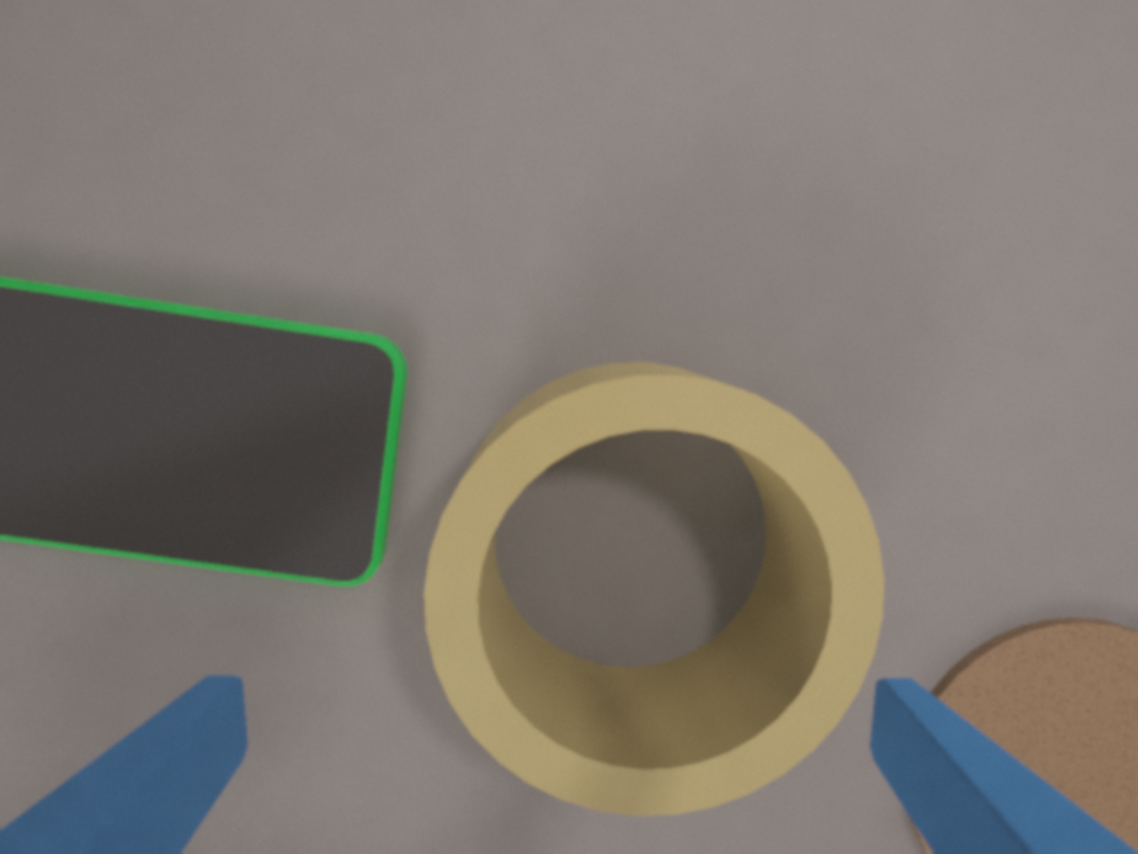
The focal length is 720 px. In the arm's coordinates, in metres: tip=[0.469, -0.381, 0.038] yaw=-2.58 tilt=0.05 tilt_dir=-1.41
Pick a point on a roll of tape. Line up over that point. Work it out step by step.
Roll of tape: at (701, 696)
Going straight down, the gripper lands at: (554, 516)
Gap right in the image: about 0.037 m
Gap up in the image: about -0.040 m
Image right, in the arm's axes = (cos(yaw), sin(yaw)) = (cos(-2.58), sin(-2.58)) = (-0.846, -0.533)
Image up, in the arm's axes = (-sin(yaw), cos(yaw)) = (0.533, -0.846)
Move = gap right * image right + gap up * image up = 0.037 * (-0.846, -0.533) + (-0.040) * (0.533, -0.846) = (-0.053, 0.014) m
New position = tip + move = (0.469, -0.381) + (-0.053, 0.014) = (0.416, -0.367) m
Distance to move = sqrt((-0.053)^2 + 0.014^2) = 0.055 m
Lined up to begin with (within 0.02 m)? 0.055 >= 0.02, so no
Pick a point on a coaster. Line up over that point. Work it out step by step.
Coaster: at (1060, 710)
Going straight down, the gripper lands at: (554, 516)
Gap right in the image: about 0.145 m
Gap up in the image: about -0.056 m
Image right, in the arm's axes = (cos(yaw), sin(yaw)) = (cos(-2.58), sin(-2.58)) = (-0.846, -0.533)
Image up, in the arm's axes = (-sin(yaw), cos(yaw)) = (0.533, -0.846)
Move = gap right * image right + gap up * image up = 0.145 * (-0.846, -0.533) + (-0.056) * (0.533, -0.846) = (-0.153, -0.030) m
New position = tip + move = (0.469, -0.381) + (-0.153, -0.030) = (0.316, -0.411) m
Distance to move = sqrt((-0.153)^2 + (-0.030)^2) = 0.156 m
Lined up to begin with (within 0.02 m)? 0.156 >= 0.02, so no
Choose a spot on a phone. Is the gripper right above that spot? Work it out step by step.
Phone: at (196, 435)
Going straight down, the gripper lands at: (554, 516)
Gap right in the image: about -0.092 m
Gap up in the image: about 0.024 m
Image right, in the arm's axes = (cos(yaw), sin(yaw)) = (cos(-2.58), sin(-2.58)) = (-0.846, -0.533)
Image up, in the arm's axes = (-sin(yaw), cos(yaw)) = (0.533, -0.846)
Move = gap right * image right + gap up * image up = -0.092 * (-0.846, -0.533) + 0.024 * (0.533, -0.846) = (0.091, 0.029) m
New position = tip + move = (0.469, -0.381) + (0.091, 0.029) = (0.560, -0.352) m
Distance to move = sqrt(0.091^2 + 0.029^2) = 0.096 m
Lined up (within 0.02 m)? 0.096 >= 0.02, so no
